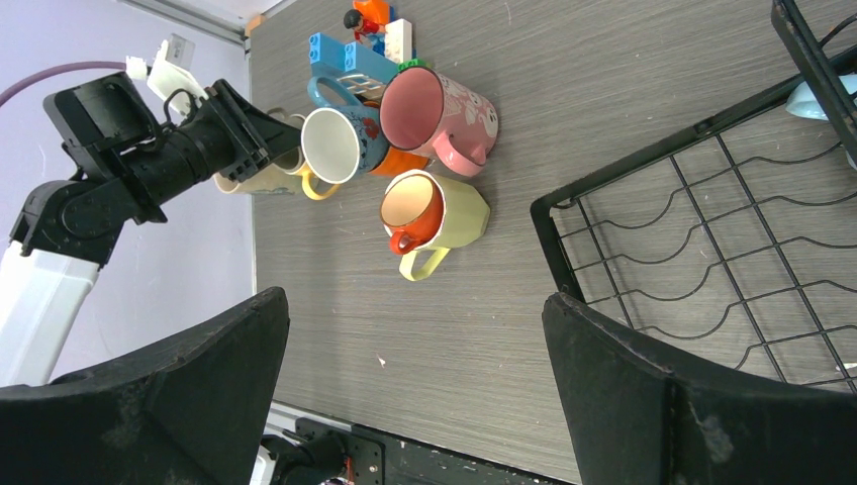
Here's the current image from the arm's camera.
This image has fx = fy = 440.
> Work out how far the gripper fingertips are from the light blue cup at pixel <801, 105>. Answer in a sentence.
The distance separating the light blue cup at pixel <801, 105> from the fingertips is 33.3 centimetres.
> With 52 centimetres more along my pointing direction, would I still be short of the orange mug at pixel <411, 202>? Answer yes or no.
no
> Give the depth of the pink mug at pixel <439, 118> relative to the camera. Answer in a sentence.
The camera sees the pink mug at pixel <439, 118> at a depth of 42.1 centimetres.
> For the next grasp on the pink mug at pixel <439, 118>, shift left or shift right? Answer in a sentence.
With respect to the fingers, the pink mug at pixel <439, 118> is located on the right.
